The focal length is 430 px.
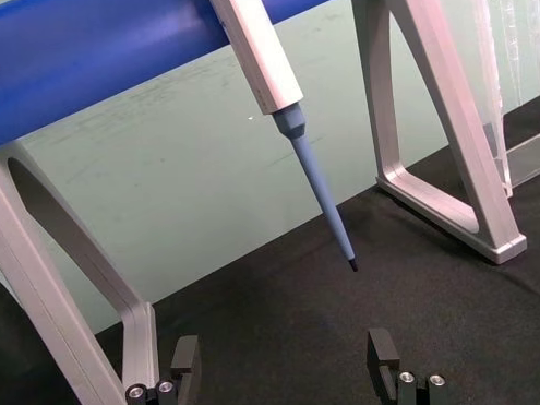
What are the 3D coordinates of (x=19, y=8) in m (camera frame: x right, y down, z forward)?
(-0.137, -0.106, 0.226)

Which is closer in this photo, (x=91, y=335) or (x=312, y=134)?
(x=91, y=335)

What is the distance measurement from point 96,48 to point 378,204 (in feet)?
0.95

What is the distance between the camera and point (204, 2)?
9.35 inches

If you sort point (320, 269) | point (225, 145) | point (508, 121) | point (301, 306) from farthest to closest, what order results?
1. point (225, 145)
2. point (508, 121)
3. point (320, 269)
4. point (301, 306)

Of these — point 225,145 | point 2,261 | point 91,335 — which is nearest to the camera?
point 2,261

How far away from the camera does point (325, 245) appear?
40.0 cm

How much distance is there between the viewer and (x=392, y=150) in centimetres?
41.2

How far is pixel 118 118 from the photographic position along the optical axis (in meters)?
0.62

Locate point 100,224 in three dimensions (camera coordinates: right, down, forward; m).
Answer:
(-0.262, 0.033, 0.665)

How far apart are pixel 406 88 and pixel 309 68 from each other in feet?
0.66

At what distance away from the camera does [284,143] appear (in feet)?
2.35

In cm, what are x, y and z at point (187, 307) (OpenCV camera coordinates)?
(-7.6, 9.5, 39.7)

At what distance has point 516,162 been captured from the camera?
382 millimetres

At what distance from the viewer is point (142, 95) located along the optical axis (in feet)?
2.03

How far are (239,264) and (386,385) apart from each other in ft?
0.93

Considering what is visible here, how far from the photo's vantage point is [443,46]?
10.50 inches

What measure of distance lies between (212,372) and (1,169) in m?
0.20

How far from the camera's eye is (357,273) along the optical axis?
0.35 meters

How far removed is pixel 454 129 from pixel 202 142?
0.46 m

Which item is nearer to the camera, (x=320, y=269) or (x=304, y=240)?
(x=320, y=269)

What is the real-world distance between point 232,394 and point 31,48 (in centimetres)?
24.7

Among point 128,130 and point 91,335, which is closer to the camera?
point 91,335
